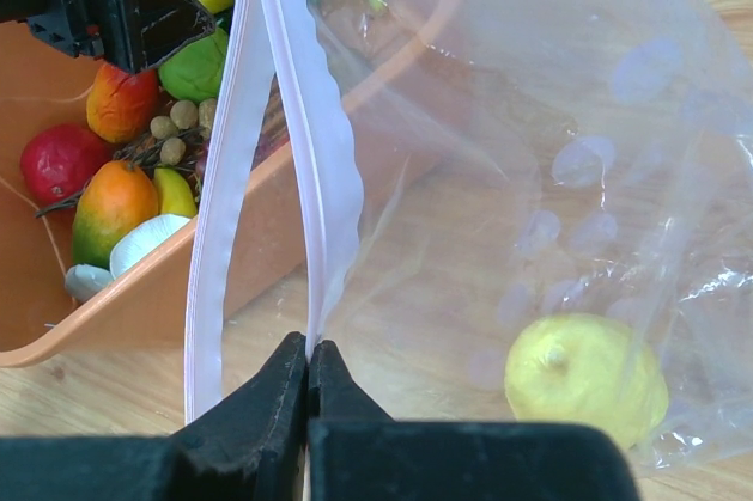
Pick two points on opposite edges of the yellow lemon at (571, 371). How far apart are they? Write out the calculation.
True span ≈ 9.6 cm
Endpoints: (509, 354), (668, 398)
Span in the image = √((668 - 509)² + (398 - 354)²) = 165 px
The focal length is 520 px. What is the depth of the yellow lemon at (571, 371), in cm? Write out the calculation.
Depth = focal length × true span / span in the image = 520 × 9.6 / 165 = 30.3 cm
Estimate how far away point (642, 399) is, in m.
0.303
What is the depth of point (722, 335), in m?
0.311
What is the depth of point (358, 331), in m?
0.376
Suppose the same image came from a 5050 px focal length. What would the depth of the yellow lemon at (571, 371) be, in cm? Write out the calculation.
Depth = focal length × true span / span in the image = 5050 × 9.6 / 165 = 293.8 cm
